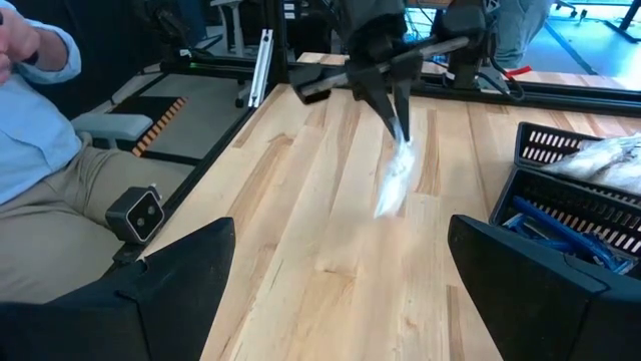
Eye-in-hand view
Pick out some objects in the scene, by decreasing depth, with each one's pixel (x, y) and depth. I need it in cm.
1. office chair: [110, 127], 86.9 cm
2. black plastic basket: [537, 146], 45.1 cm
3. black plastic basket: [579, 209], 35.4 cm
4. black square camera: [137, 216], 33.9 cm
5. blue plastic tool: [588, 244], 31.6 cm

